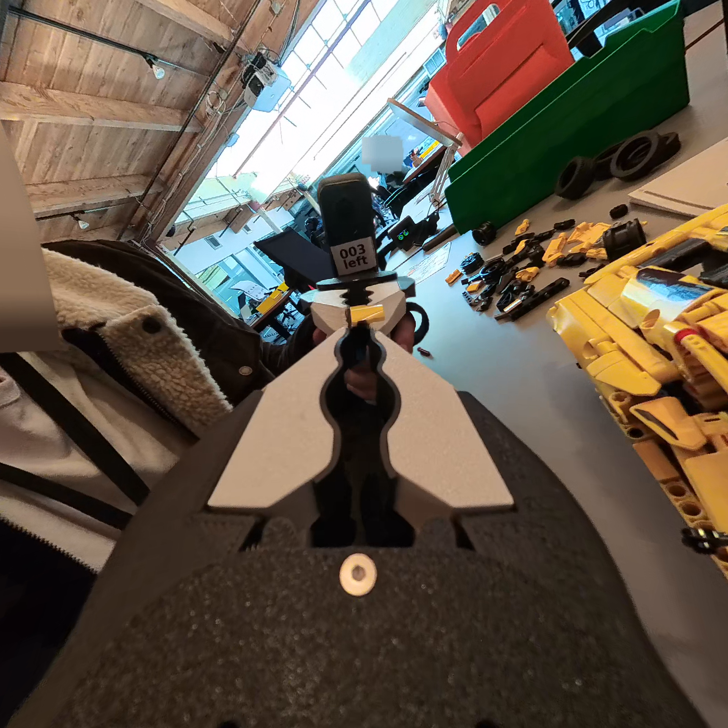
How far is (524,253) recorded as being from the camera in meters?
0.357

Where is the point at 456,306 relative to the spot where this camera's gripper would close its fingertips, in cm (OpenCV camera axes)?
(11.9, -5.8, 23.8)

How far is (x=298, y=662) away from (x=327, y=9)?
6.994 meters

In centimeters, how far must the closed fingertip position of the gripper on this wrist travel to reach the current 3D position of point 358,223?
15.7

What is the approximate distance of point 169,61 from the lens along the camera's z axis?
11.459 feet

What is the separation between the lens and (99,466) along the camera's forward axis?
235mm

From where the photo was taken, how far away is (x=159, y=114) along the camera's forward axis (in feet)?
12.405

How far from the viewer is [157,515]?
6.2cm

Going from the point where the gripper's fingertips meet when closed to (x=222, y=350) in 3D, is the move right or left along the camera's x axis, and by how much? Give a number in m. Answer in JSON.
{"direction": "left", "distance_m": 0.161}

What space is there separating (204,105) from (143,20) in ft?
3.945

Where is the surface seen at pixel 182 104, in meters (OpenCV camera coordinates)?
(-2.432, -3.477, 4.086)

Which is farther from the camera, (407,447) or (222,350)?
(222,350)

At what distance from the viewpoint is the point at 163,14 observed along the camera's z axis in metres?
2.832

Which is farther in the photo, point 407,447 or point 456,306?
point 456,306

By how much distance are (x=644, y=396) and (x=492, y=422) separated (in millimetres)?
94

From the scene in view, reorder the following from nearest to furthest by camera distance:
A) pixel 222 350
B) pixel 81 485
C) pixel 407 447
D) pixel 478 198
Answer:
pixel 407 447
pixel 81 485
pixel 222 350
pixel 478 198

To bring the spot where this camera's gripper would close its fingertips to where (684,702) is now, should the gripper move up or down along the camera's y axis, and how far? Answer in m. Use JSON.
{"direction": "down", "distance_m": 0.060}

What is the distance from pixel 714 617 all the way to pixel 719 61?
64.1 centimetres

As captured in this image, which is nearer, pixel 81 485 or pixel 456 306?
pixel 81 485

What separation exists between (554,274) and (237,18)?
548.3 cm

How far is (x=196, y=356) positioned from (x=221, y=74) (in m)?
5.459

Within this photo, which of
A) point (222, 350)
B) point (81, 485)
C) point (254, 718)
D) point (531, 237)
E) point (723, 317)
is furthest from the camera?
point (531, 237)

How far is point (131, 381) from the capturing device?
0.856ft

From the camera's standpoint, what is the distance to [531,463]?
7.2cm

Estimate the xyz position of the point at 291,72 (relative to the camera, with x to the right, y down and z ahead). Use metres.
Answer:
(-1.140, -4.550, 4.769)

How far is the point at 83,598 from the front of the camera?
18.4cm

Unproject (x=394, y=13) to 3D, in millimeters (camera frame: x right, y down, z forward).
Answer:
(467, -5425, 4732)
